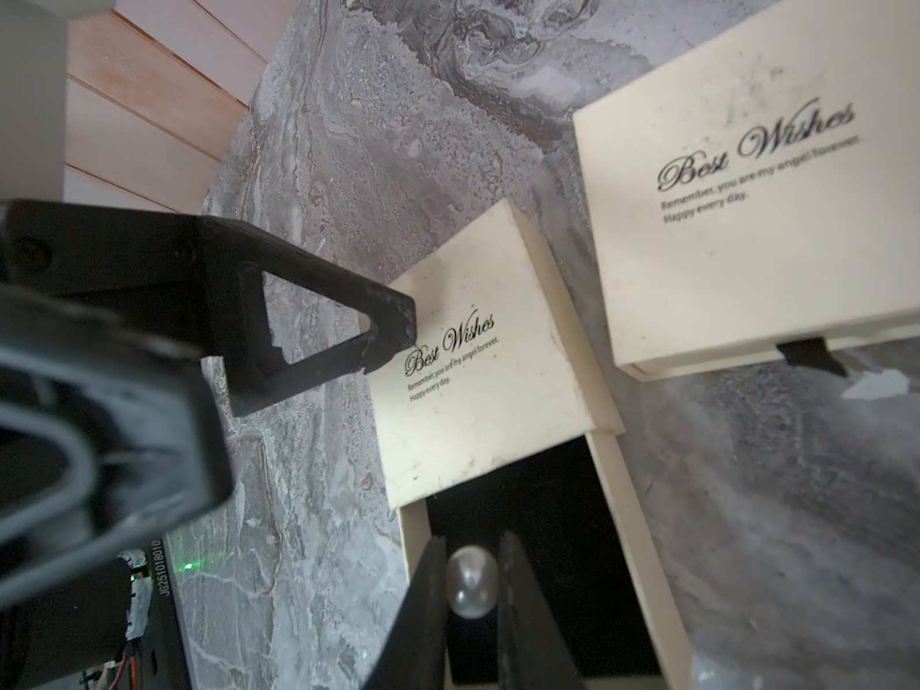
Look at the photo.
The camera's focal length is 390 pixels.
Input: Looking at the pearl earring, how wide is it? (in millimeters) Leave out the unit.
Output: 11
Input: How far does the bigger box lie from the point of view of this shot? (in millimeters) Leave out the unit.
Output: 90
